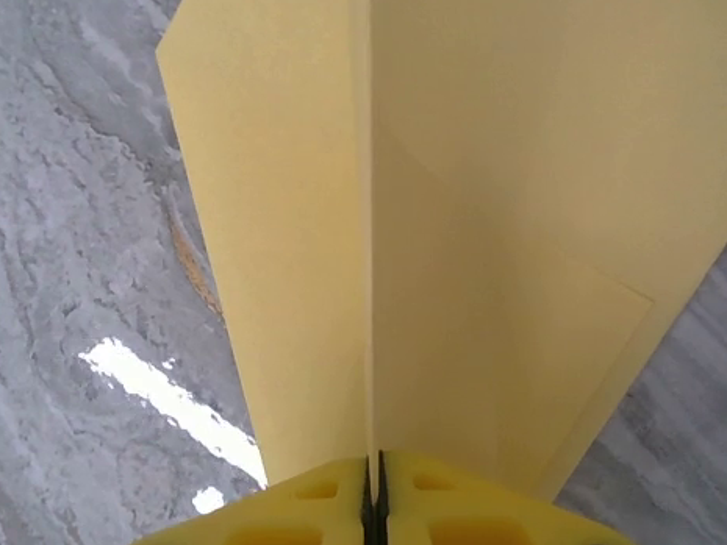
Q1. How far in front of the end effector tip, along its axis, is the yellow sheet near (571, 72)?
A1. ~24 mm

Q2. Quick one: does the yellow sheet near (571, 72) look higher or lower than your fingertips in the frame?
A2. higher

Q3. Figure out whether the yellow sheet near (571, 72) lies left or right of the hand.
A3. right

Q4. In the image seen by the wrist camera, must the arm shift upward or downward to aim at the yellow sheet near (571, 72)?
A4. up

